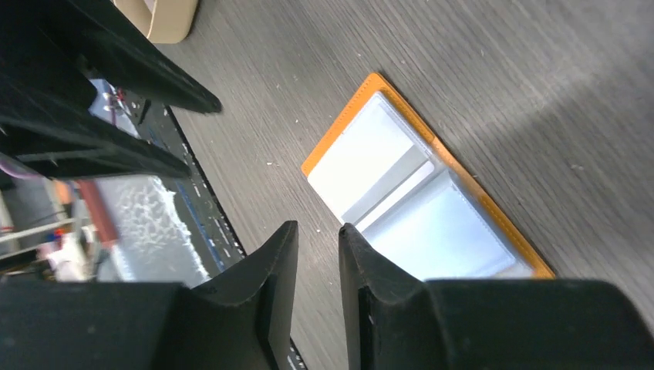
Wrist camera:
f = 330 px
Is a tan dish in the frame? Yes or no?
Yes

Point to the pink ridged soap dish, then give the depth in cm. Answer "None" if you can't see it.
None

